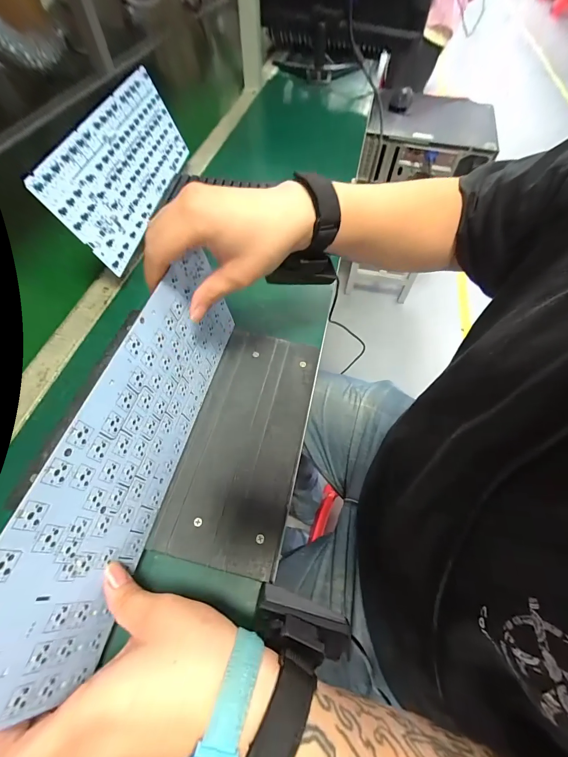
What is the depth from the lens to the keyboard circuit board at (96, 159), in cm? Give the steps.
Opposite edges: (159, 94), (46, 209)
True size across the view ~ 23.5 cm
Apparent size = sqrt((159 - 46)**2 + (209 - 94)**2) = 161 px
Focal length ~ 310 px
Distance = focal length * true size / apparent size = 310 * 23.5 / 161 = 45.2 cm
